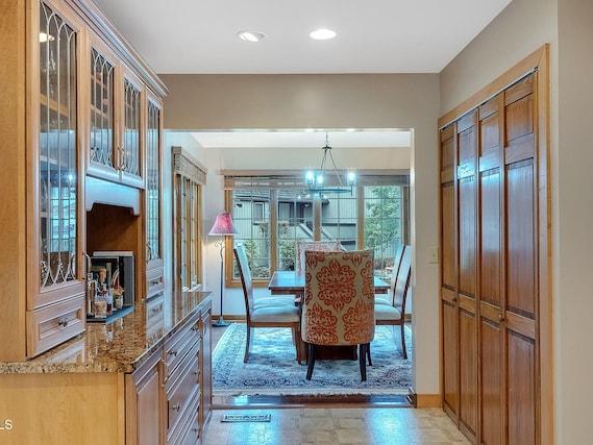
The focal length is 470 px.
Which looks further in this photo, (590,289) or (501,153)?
(501,153)

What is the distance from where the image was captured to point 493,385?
8.22ft

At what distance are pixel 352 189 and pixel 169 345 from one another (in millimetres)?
4981

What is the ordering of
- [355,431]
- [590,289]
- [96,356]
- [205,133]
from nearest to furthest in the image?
[96,356]
[590,289]
[355,431]
[205,133]

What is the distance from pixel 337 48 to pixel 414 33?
1.54ft

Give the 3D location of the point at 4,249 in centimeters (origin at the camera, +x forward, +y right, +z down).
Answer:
(145, -91, 8)

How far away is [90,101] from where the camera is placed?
193 centimetres

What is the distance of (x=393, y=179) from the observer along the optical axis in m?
6.60

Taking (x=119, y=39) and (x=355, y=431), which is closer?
(x=119, y=39)

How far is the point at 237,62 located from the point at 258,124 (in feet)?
1.52

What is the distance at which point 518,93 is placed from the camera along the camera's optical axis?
2210mm

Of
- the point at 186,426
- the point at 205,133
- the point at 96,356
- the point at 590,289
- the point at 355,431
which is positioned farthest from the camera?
the point at 205,133

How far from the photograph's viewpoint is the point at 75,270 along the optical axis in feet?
5.87

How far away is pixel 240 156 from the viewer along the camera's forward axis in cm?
660

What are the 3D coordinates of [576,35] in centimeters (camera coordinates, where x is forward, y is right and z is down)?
(192, 114, -76)

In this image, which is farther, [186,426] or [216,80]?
[216,80]

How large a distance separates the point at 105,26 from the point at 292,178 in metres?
4.60

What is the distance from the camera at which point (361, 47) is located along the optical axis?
2.86 m

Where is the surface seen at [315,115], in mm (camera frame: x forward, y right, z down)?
(3377, 135, -775)

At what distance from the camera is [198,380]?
2.66 meters

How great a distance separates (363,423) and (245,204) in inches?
160

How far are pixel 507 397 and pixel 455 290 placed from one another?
815 mm

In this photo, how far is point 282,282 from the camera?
4479 mm
